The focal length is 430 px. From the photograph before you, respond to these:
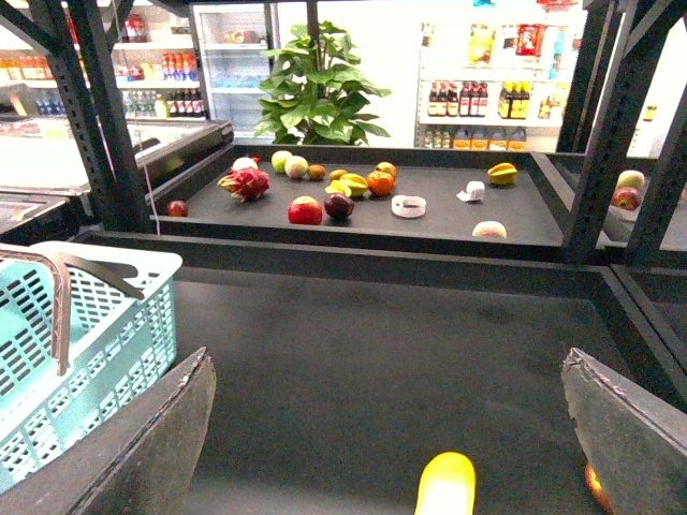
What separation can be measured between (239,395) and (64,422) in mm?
252

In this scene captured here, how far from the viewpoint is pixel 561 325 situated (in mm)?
789

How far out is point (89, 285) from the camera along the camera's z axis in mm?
672

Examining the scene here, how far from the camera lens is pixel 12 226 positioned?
2.817 feet

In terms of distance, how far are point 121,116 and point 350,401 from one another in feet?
2.49

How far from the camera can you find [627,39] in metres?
0.66

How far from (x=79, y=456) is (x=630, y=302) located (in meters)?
0.89

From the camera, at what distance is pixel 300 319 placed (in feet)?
2.70

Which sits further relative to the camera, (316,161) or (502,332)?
(316,161)

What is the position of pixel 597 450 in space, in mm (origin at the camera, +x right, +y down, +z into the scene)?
(52, 39, 87)

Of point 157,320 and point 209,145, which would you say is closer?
point 157,320

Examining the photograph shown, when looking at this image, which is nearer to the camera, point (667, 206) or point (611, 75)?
point (611, 75)

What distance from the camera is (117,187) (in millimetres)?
959

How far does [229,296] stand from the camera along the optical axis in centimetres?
89.0

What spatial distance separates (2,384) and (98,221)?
1.599 ft

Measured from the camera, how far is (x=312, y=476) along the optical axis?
54.7 cm

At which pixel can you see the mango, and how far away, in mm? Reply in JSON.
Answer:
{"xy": [446, 484], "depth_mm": 489}

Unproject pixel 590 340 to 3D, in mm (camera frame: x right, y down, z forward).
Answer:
(438, 138, 752)
